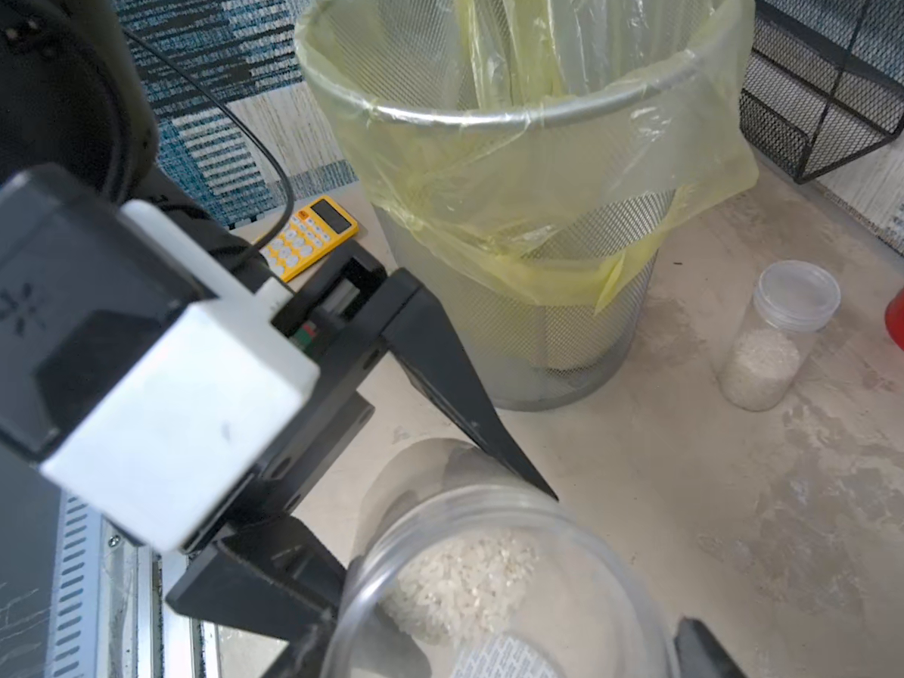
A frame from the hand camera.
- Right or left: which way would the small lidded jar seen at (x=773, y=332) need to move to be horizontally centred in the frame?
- left
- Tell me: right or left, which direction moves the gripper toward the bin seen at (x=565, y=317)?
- right
